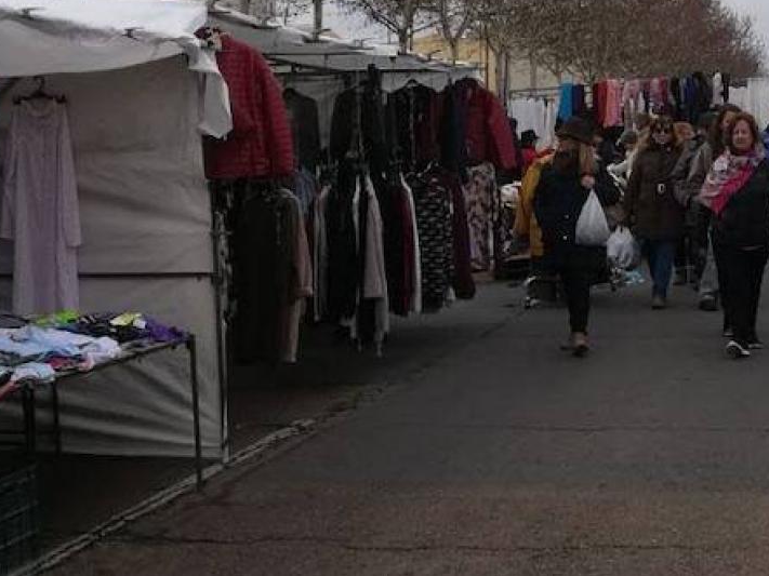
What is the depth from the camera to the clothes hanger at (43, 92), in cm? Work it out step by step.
Opposite edges: (13, 98), (67, 99)
Physical size across the view ≈ 29.0 cm
Size in pixels = √((67 - 13)² + (99 - 98)²) = 54 px
Focal length ≈ 1360 px
Depth = focal length × physical size / size in pixels = 1360 × 29.0 / 54 = 730.4 cm
